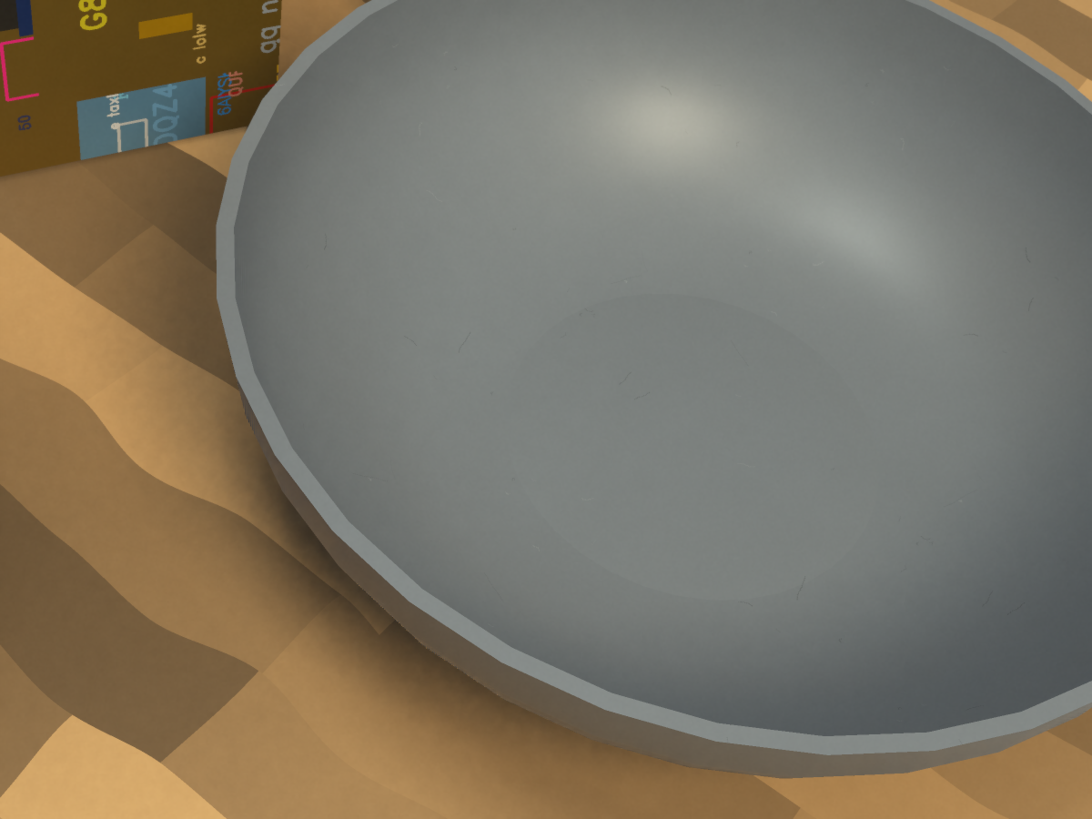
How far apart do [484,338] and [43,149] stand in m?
0.101

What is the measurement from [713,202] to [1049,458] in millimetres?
91

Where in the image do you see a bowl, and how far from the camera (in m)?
(689, 364), 0.358 m

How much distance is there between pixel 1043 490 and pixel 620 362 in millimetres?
87

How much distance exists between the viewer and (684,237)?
14.86 inches

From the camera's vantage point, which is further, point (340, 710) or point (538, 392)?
point (538, 392)

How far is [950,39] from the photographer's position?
36.4 cm

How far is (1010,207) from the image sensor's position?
36.5cm

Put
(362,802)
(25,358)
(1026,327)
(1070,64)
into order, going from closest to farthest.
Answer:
1. (362,802)
2. (25,358)
3. (1026,327)
4. (1070,64)

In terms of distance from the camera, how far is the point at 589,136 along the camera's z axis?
0.374m

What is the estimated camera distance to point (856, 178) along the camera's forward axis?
0.378m

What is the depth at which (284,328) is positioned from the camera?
1.033 ft

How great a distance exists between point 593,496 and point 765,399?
0.046 metres

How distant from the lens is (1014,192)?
0.365m

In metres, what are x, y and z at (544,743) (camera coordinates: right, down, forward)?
(0.000, 0.058, 0.304)

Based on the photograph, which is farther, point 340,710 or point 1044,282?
point 1044,282

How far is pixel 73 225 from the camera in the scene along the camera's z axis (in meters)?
0.360

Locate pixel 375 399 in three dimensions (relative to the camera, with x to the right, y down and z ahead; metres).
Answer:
(-0.032, -0.002, 0.329)
